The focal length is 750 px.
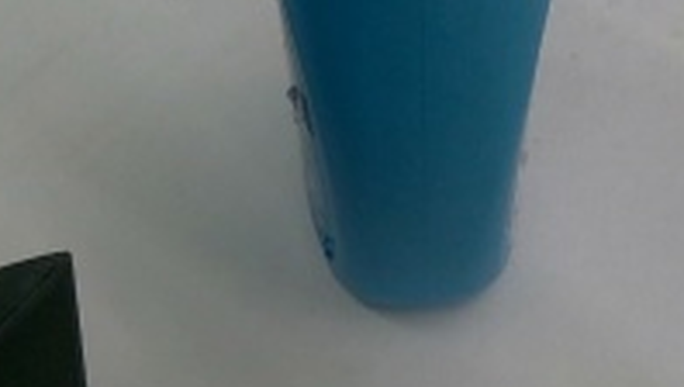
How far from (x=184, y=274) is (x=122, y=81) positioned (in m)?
0.074

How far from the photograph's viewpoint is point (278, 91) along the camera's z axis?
22.3 centimetres

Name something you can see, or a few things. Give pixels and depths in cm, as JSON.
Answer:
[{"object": "smooth plastic bottle", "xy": [412, 70], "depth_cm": 11.6}]

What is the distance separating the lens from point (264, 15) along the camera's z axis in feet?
0.793

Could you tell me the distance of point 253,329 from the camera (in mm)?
179

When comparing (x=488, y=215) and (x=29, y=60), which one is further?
(x=29, y=60)

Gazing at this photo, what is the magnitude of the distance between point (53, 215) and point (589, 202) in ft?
0.466

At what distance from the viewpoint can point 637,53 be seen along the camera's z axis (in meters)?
0.218

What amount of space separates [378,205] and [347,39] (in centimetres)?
3.8

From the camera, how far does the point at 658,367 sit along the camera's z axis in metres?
0.164

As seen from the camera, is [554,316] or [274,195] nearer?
[554,316]

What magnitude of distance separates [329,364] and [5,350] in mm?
105

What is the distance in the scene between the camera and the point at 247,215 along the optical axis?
0.199m

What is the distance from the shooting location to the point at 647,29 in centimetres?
22.3

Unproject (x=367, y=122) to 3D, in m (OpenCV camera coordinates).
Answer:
(0.004, -0.011, 0.124)

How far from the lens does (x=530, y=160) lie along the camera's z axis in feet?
0.656

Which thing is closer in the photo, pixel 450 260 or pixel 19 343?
pixel 19 343

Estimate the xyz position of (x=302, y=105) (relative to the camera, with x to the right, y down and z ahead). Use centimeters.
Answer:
(-0.7, -1.5, 13.4)
